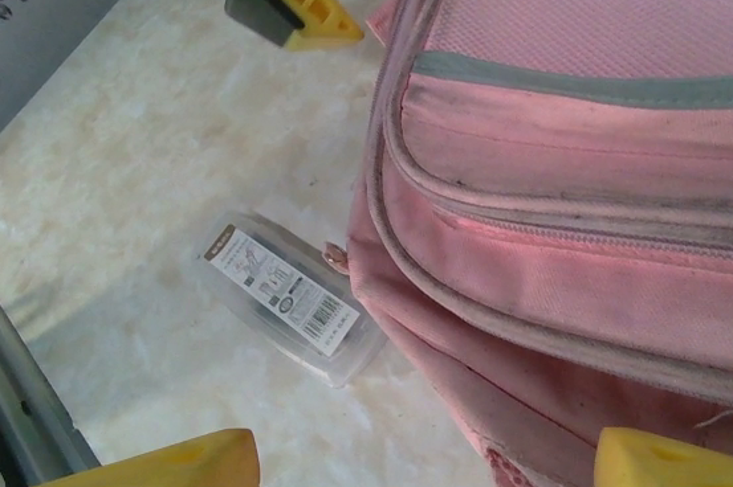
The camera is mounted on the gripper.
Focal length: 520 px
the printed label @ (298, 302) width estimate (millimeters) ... 24
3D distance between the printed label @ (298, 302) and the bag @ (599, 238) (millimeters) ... 163
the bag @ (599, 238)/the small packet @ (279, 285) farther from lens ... small packet
